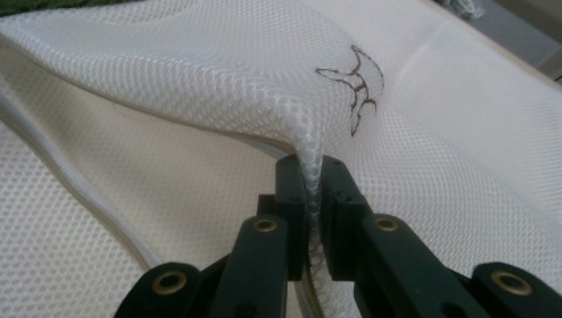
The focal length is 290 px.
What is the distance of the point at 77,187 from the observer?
0.535 feet

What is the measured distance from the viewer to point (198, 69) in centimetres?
12.7

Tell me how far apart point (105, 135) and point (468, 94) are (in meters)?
0.326

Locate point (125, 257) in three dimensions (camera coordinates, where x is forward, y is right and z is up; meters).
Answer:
(0.141, -0.077, -0.048)

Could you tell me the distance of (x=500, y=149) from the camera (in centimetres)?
25.9

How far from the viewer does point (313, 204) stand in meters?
0.096

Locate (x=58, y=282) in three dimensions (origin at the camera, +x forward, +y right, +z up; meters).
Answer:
(0.136, -0.105, -0.059)

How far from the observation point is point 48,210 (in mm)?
147

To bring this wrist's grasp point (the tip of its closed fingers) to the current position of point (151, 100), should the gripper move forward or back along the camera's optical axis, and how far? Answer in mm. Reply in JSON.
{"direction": "forward", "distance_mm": 31}

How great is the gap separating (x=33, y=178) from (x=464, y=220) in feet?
0.941

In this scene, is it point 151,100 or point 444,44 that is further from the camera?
point 444,44

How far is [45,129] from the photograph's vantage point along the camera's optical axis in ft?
0.598

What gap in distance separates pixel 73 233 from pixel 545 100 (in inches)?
17.27

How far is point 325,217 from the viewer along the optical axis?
0.088 metres

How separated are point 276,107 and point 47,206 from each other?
0.131 metres

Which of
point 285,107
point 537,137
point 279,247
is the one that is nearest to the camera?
point 279,247

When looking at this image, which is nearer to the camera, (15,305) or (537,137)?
(15,305)

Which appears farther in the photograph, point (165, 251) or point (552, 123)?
point (552, 123)

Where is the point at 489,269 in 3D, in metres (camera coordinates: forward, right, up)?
(0.061, 0.045, -0.024)

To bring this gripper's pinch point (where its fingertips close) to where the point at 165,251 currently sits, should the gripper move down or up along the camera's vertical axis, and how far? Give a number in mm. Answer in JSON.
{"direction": "down", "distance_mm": 39}

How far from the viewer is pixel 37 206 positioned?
14.6 cm

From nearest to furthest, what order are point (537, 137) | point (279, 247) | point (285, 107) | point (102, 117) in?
point (279, 247) < point (285, 107) < point (102, 117) < point (537, 137)

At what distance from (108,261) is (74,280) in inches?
0.63

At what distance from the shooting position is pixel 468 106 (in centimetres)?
28.1

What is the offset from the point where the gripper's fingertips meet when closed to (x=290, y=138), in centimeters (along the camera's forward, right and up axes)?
(0.6, -0.4, 1.7)

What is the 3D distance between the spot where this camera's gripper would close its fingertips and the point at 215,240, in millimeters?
76

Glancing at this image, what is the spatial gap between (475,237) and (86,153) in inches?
10.86
